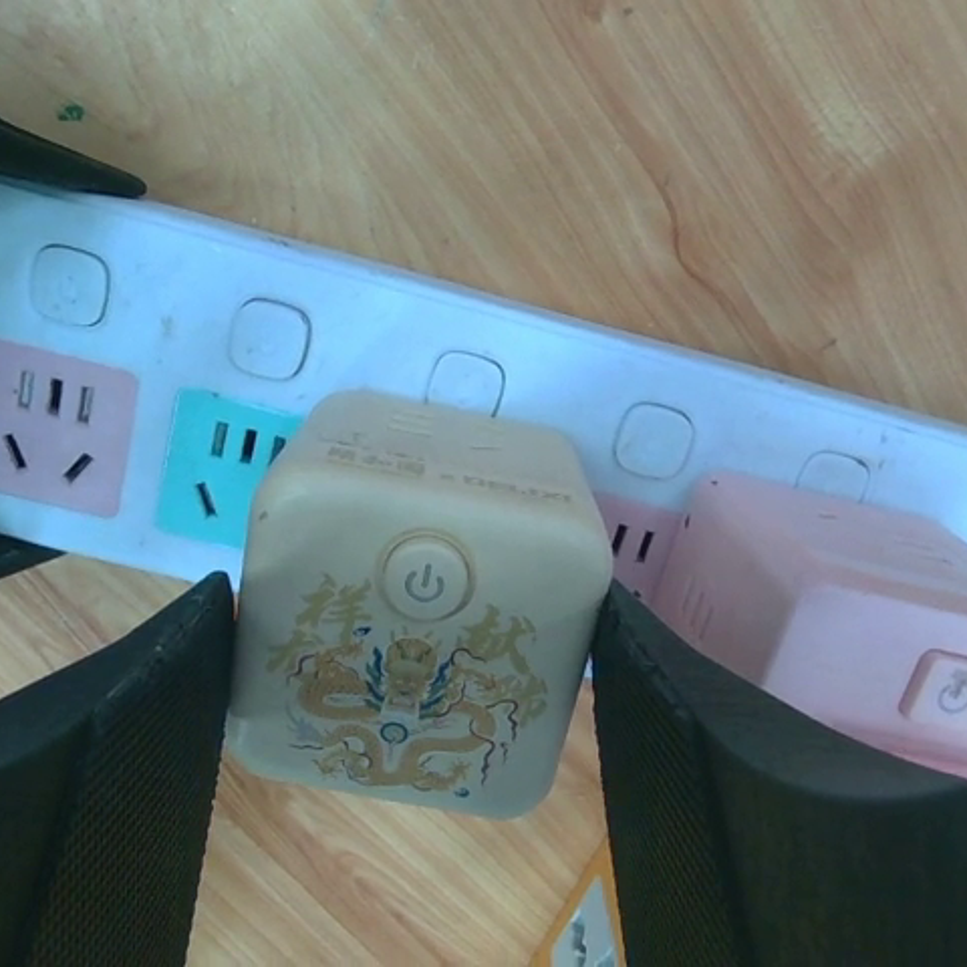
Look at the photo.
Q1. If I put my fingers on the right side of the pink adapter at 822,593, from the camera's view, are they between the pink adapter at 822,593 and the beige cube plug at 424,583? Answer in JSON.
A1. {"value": "no"}

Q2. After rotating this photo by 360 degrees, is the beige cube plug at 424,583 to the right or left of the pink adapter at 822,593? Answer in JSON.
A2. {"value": "left"}

